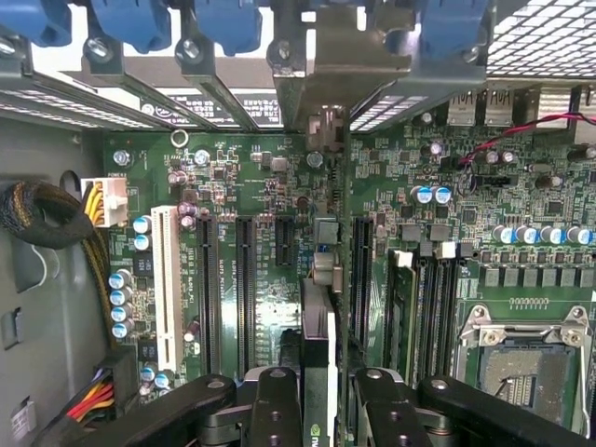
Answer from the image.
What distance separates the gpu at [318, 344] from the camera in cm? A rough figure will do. Around 12 centimetres.
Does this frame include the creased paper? no
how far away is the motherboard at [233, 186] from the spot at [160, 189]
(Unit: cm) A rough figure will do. approx 4 centimetres
